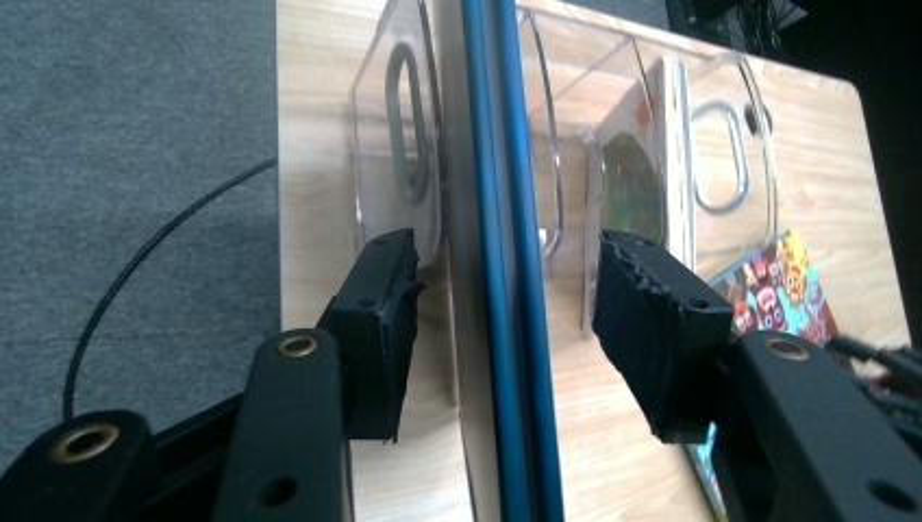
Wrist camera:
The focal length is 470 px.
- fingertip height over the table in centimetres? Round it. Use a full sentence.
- The fingertips are 23 cm off the table.
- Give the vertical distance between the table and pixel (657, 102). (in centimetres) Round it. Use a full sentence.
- Pixel (657, 102) is 12 cm above the table.
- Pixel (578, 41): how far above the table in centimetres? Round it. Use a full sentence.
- Relative to the table, the height of pixel (578, 41) is 11 cm.
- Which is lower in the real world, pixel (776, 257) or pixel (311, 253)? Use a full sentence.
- Of pixel (776, 257) and pixel (311, 253), pixel (311, 253) is lower.
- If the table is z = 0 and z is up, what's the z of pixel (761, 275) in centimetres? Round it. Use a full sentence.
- Relative to the table, the height of pixel (761, 275) is 2 cm.
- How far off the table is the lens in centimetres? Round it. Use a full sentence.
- The camera is 33 cm above the table.
